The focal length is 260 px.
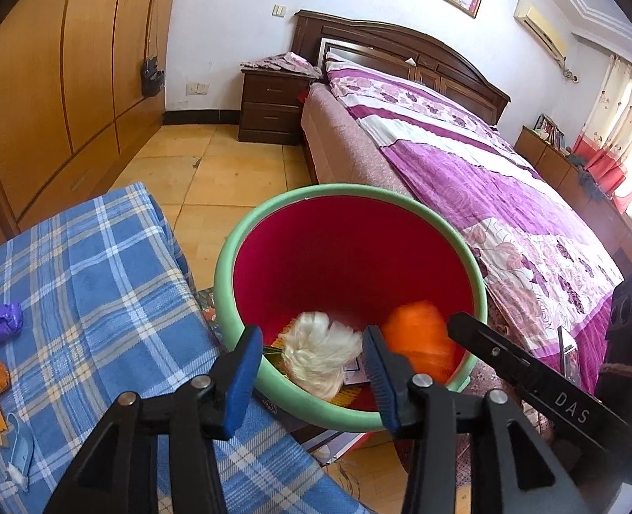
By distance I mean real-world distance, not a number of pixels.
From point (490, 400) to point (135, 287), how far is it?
24.4cm

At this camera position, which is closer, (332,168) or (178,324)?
(178,324)

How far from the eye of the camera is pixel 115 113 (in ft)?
2.92

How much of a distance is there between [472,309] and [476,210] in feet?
1.16

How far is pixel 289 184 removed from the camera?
4.503 feet

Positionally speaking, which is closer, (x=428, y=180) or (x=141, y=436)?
(x=141, y=436)

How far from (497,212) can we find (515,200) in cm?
34.0

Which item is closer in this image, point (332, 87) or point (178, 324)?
point (178, 324)

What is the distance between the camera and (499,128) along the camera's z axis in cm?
202.5

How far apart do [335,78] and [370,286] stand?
1537mm

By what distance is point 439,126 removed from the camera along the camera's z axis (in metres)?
1.18

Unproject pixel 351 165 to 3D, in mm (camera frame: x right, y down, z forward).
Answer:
(111, -284, 781)

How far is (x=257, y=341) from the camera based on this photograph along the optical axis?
0.11m

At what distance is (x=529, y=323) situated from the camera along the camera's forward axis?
0.30m

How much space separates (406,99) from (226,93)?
1.28 metres

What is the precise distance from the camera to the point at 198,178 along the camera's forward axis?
1.26m

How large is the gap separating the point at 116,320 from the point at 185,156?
154.0cm

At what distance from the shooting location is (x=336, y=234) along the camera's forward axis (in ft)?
1.05

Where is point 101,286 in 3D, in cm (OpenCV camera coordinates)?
(-19.0, 2.4, 17.5)

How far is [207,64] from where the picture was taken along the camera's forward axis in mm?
1412

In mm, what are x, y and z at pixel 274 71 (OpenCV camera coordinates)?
(-252, -1122, 1299)

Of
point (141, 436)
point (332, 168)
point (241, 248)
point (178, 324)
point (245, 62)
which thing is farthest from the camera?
point (245, 62)

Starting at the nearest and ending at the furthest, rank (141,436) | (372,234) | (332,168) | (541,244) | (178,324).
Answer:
(141,436) < (178,324) < (372,234) < (541,244) < (332,168)
